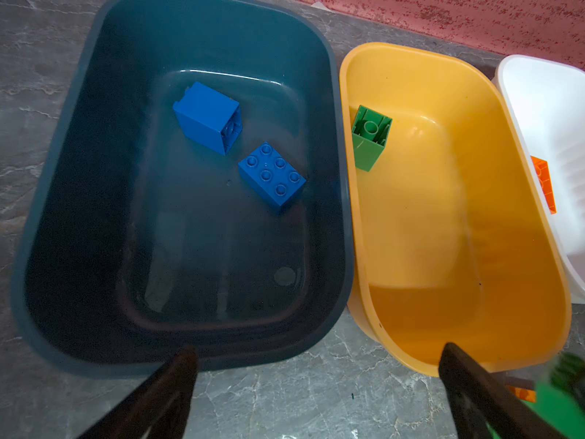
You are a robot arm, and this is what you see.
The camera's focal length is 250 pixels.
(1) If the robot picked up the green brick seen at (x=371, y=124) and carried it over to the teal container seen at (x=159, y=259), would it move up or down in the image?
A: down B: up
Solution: A: down
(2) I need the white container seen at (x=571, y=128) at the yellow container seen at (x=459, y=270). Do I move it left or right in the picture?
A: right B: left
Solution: B: left
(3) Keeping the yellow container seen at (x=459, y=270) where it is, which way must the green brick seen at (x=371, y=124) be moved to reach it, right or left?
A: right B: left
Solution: A: right
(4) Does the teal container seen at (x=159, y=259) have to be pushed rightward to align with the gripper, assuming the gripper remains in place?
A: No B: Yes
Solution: B: Yes
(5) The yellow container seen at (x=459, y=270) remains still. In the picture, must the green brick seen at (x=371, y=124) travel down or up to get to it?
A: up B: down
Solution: B: down
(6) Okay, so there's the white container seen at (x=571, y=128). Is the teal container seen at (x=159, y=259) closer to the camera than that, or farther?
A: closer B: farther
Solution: A: closer
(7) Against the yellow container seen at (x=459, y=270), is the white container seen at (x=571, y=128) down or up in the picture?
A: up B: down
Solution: A: up
